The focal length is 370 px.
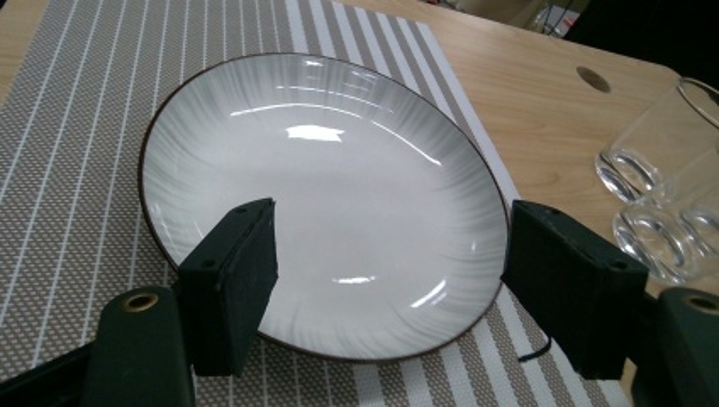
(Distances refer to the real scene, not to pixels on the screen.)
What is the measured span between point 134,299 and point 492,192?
187 mm

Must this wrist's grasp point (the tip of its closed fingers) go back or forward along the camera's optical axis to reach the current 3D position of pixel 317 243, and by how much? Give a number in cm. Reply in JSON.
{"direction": "forward", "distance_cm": 7.5}

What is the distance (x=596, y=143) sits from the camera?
1.162 feet

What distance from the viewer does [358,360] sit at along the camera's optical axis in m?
0.129

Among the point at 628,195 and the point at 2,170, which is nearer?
the point at 2,170

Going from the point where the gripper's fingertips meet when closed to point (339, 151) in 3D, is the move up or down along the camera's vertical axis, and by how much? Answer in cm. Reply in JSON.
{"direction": "up", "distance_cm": 3.9}

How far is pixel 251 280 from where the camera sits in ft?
0.265

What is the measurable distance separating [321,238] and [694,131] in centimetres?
27.0

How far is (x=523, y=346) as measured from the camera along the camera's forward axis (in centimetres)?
19.3

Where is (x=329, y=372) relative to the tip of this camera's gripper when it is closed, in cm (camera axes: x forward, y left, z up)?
(4.1, 2.2, -6.4)

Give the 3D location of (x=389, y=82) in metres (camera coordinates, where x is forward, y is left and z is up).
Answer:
(0.237, -0.019, 0.078)

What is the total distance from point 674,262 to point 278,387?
26.8cm

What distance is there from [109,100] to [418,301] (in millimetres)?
194

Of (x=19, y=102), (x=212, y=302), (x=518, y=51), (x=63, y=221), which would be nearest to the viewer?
(x=212, y=302)

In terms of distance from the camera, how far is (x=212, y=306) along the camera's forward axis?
0.067 meters

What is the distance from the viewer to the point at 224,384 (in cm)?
14.0

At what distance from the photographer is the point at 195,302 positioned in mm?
67

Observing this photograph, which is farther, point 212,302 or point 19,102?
point 19,102

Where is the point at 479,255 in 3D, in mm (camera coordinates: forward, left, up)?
(191, -62, -27)

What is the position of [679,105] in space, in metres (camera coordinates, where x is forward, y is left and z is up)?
(0.261, -0.229, 0.070)

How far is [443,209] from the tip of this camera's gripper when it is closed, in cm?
11.4

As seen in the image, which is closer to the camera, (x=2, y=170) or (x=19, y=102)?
(x=2, y=170)

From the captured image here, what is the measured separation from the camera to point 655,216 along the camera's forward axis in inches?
9.83

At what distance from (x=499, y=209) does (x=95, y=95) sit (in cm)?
22.8

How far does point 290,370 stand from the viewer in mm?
150

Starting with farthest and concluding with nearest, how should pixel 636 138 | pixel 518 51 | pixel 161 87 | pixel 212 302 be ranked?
pixel 518 51
pixel 636 138
pixel 161 87
pixel 212 302

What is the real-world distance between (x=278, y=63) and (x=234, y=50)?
0.200ft
